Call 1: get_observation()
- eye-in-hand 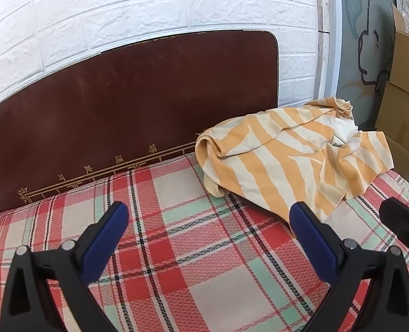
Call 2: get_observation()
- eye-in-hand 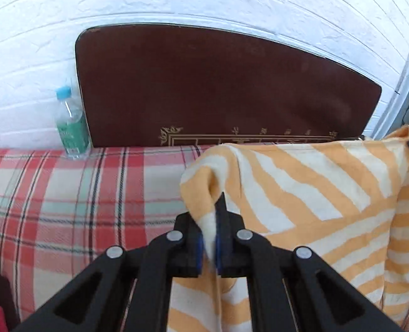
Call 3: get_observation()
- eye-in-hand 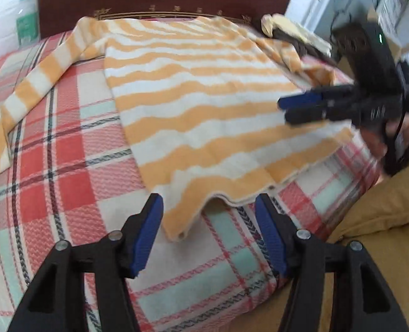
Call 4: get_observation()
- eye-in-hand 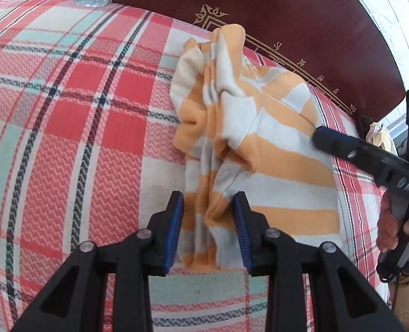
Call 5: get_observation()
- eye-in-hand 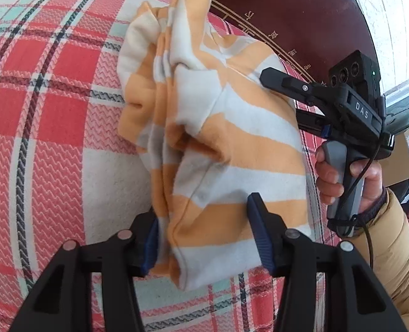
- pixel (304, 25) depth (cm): 27.8
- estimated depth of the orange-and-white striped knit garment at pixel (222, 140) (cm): 8.7
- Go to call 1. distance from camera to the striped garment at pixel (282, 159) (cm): 29.0
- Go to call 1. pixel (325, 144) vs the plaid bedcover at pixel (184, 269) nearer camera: plaid bedcover at pixel (184, 269)
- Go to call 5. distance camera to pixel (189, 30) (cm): 10.1
